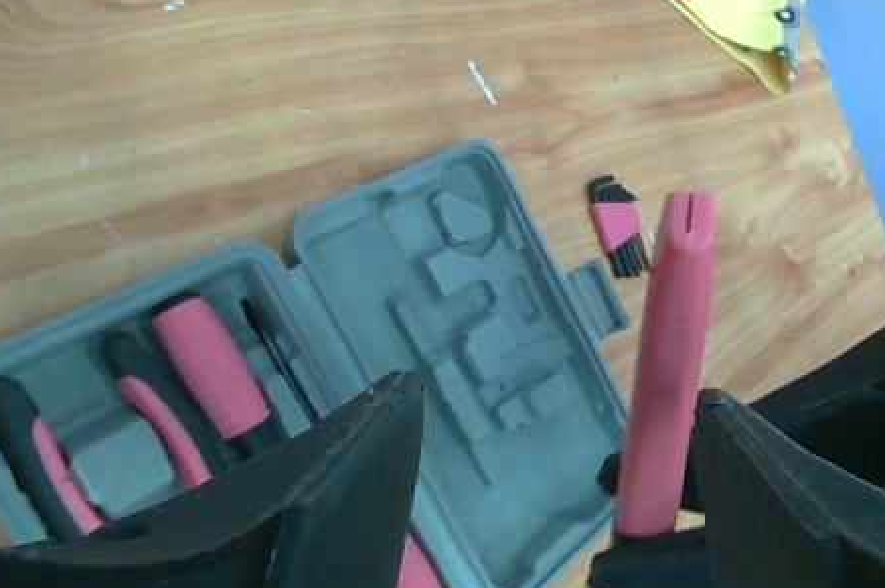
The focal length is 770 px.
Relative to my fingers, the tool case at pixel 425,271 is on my left.
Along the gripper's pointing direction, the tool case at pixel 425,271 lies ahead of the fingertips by 162 millimeters.
